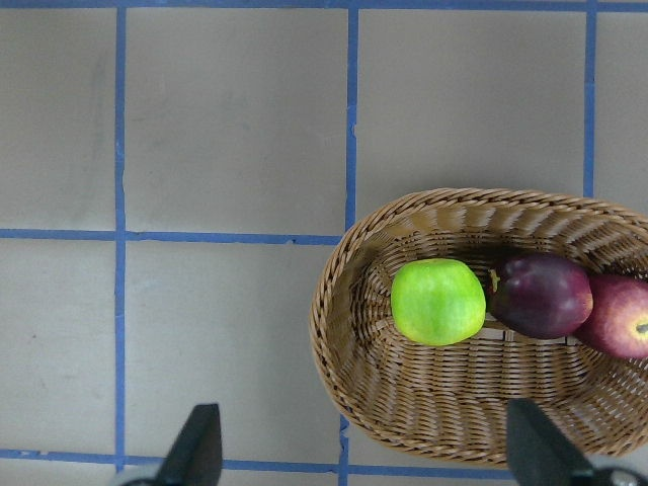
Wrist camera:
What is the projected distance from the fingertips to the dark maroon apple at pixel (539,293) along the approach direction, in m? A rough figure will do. 0.23m ahead.
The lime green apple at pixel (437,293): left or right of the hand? The lime green apple at pixel (437,293)? right.
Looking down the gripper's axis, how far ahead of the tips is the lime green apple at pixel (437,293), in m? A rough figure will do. The lime green apple at pixel (437,293): 0.23m.
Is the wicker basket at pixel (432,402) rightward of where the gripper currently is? Yes
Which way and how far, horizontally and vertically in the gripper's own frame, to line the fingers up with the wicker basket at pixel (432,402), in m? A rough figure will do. Go 0.09m to the right and 0.13m down.
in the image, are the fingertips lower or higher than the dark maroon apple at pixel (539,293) In the image, the fingertips appear lower than the dark maroon apple at pixel (539,293).
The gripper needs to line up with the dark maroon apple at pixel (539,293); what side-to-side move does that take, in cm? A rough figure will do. Maybe 16cm to the right.
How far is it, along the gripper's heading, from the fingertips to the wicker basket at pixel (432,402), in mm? About 286mm along the axis.
